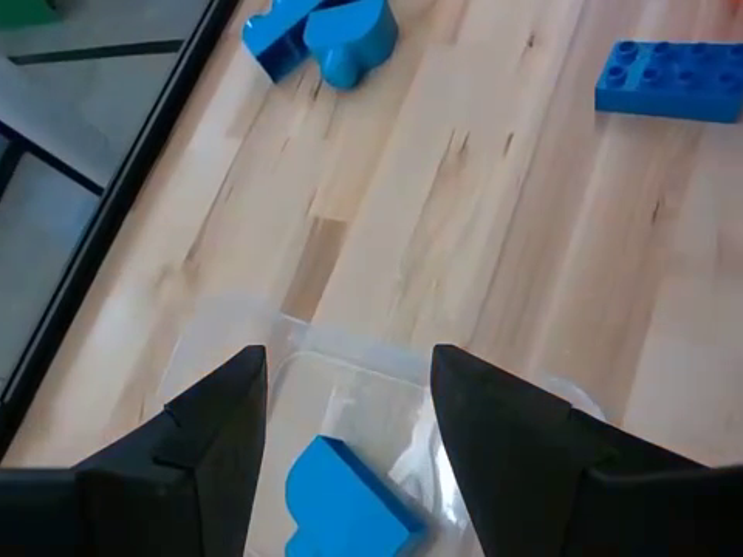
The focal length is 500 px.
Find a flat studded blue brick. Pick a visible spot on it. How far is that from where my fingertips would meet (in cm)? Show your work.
Where the fingertips would meet: pixel (348, 370), depth ~ 11.0 cm
Flat studded blue brick: pixel (678, 78), depth ~ 25.0 cm
Ahead = object depth - fingertip depth = 25.0 - 11.0 = 14.0 cm
Right of the fingertips ~ 18.0 cm
Down from the fingertips ~ -12.2 cm
Total distance = sqrt(ahead**2 + right**2 + down**2) = sqrt(14.0**2 + 18.0**2 + (-12.2)**2) = 25.9 cm
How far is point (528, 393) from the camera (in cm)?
7.9
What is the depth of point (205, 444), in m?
0.064
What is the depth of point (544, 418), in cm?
7.1
